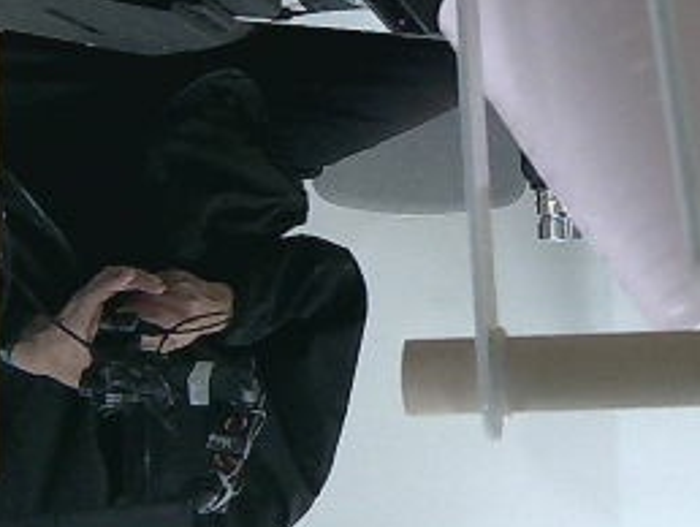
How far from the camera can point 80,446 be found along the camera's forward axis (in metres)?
1.440

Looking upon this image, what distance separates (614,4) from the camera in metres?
0.232

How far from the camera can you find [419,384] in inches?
8.51

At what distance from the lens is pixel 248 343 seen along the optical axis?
58.34 inches

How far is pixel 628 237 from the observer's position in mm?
244

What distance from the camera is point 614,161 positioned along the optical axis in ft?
0.780

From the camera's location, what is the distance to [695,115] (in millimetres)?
232

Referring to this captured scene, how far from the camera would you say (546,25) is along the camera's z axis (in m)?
0.239
